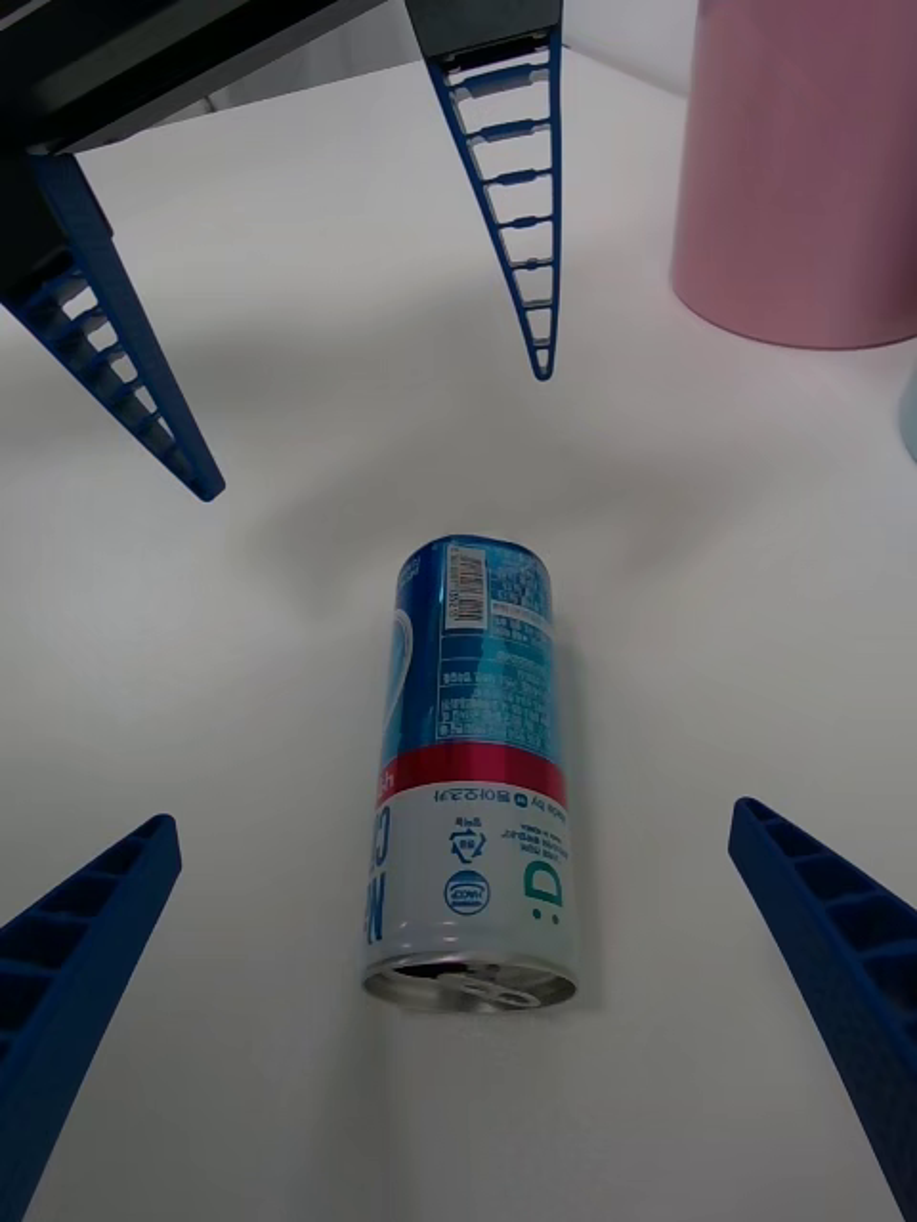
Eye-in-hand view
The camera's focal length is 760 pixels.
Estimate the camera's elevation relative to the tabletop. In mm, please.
Approximately 219 millimetres
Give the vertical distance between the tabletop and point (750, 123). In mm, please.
Approximately 95 millimetres
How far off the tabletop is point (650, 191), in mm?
Approximately 0 millimetres
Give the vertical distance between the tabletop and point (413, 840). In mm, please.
Approximately 47 millimetres
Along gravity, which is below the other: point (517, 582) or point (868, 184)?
Point (517, 582)
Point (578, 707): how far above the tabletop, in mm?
Approximately 0 millimetres
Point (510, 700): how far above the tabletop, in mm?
Approximately 46 millimetres
